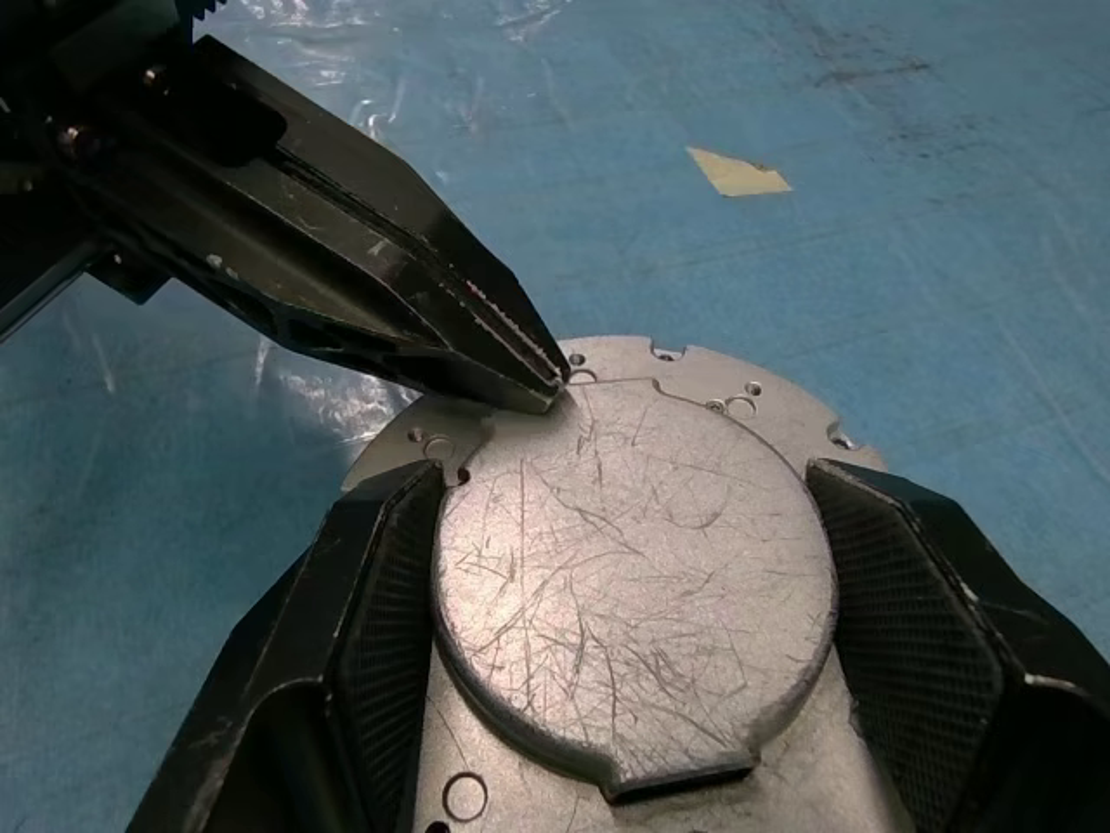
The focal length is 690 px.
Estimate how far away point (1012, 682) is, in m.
0.059
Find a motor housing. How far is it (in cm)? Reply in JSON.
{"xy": [729, 375], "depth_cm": 11.8}
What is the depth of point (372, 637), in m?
0.068
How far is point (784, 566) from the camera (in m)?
0.088
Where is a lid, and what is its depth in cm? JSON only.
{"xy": [632, 573], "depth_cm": 8.8}
